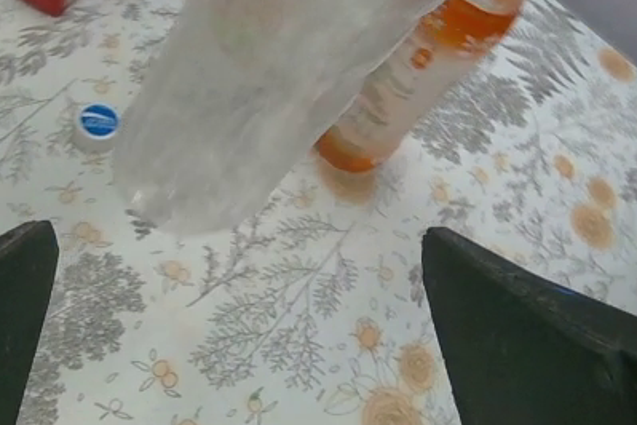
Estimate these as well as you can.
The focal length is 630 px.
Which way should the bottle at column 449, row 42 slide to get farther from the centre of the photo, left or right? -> right
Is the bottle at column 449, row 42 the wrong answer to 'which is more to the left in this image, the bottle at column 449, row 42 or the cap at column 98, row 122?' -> yes
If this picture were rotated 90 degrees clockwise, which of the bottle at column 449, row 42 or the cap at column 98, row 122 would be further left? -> the cap
